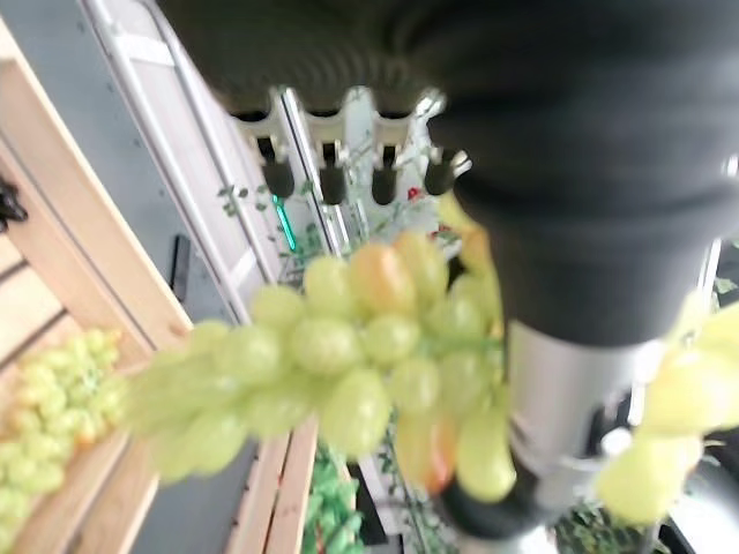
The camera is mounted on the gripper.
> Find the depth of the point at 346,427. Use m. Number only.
0.108
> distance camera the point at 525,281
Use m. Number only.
0.070
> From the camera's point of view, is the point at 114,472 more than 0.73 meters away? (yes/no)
no
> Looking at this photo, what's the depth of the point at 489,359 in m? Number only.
0.120
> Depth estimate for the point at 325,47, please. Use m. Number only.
0.072
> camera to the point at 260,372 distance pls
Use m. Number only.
0.112
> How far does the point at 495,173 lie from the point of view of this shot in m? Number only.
0.063
